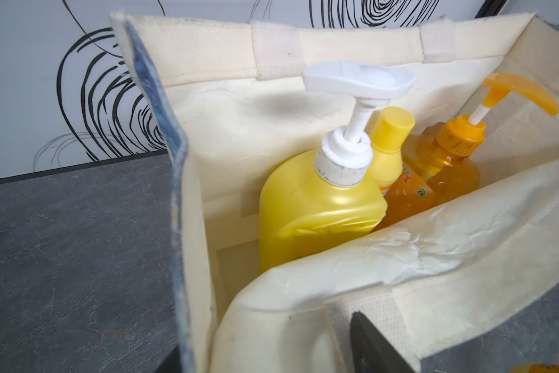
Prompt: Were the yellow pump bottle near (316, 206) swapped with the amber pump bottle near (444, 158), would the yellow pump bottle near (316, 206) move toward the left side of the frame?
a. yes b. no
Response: b. no

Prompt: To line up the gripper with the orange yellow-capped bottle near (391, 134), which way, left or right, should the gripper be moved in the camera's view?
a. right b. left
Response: a. right

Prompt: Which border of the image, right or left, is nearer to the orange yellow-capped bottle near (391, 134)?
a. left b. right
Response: b. right

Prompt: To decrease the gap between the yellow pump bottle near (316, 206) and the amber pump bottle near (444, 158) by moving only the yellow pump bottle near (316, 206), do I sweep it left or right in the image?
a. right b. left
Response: a. right

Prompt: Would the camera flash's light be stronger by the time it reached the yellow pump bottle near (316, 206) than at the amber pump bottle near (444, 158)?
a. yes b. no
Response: a. yes

